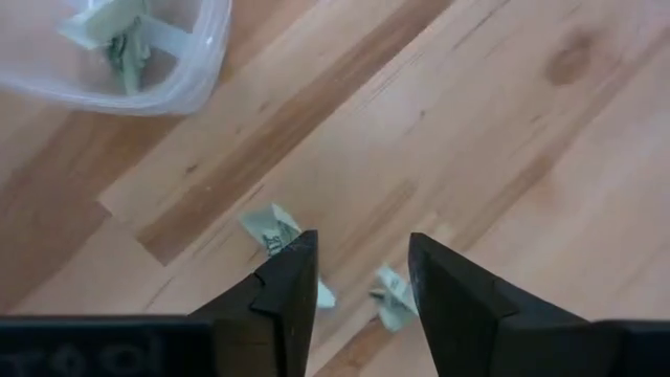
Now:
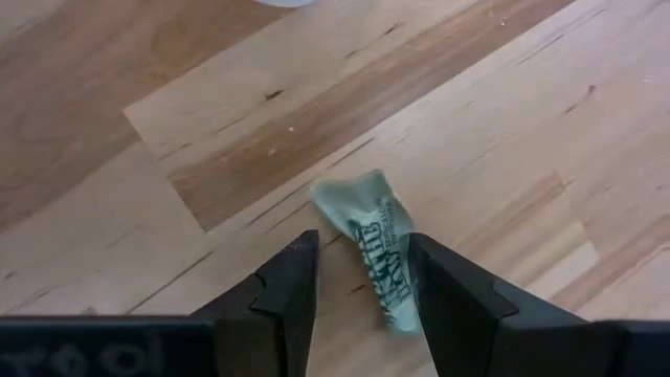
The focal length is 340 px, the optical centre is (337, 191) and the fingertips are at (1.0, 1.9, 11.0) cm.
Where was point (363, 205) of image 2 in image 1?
[269, 225]
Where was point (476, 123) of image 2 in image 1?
[337, 157]
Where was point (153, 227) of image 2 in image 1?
[130, 270]
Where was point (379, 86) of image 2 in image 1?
[263, 146]
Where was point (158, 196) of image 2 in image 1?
[129, 249]
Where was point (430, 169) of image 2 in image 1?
[310, 195]
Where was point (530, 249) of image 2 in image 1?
[397, 238]
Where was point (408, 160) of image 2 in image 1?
[293, 192]
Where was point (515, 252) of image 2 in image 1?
[387, 242]
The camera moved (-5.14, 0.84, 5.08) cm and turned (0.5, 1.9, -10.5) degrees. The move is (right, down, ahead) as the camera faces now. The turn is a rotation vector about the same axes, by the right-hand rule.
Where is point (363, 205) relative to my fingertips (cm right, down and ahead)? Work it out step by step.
Same point in image 1: (269, 225)
Lens distortion: small
Without the rotation = (269, 225) rotated by (-0.5, -1.9, 10.5) degrees = (252, 214)
Parallax in x = 252 - 363 = -111 px
Pixels from centre = 252 - 337 = -85 px
Depth = (focal length * move right - pixels from centre * move ahead) / parallax = (340 * (-5.14) - (-85) * 5.08) / (-111) = (-1747.6 - (-431.8)) / (-111) = -1315.8 / (-111) = 11.9 cm
Right of the camera = (x - centre x) * depth / focal length = (363 - 337) * 11.9 / 340 = 0.9 cm
Down from the camera = (y - centre y) * depth / focal length = (205 - 191) * 11.9 / 340 = 0.5 cm
From the fingertips = (right, down, depth) - fingertips = (0.9, 0.5, 11.9) - (1.0, 1.9, 11.0) = (-0.1, -1.4, 0.9) cm
Between the fingers? maybe
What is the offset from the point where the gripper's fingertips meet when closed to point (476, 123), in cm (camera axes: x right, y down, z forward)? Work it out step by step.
Same point in image 1: (337, 157)
Lens distortion: small
Without the rotation = (337, 157) rotated by (-0.5, -1.9, 10.5) degrees = (332, 160)
Parallax in x = 332 - 476 = -144 px
Pixels from centre = 332 - 337 = -5 px
Depth = (focal length * move right - pixels from centre * move ahead) / parallax = (340 * (-5.14) - (-5) * 5.08) / (-144) = (-1747.6 - (-25.4)) / (-144) = -1722.2 / (-144) = 12.0 cm
Right of the camera = (x - centre x) * depth / focal length = (476 - 337) * 12.0 / 340 = 4.9 cm
Down from the camera = (y - centre y) * depth / focal length = (123 - 191) * 12.0 / 340 = -2.4 cm
From the fingertips = (right, down, depth) - fingertips = (4.9, -2.4, 12.0) - (1.0, 1.9, 11.0) = (3.9, -4.3, 1.0) cm
Between the fingers? no
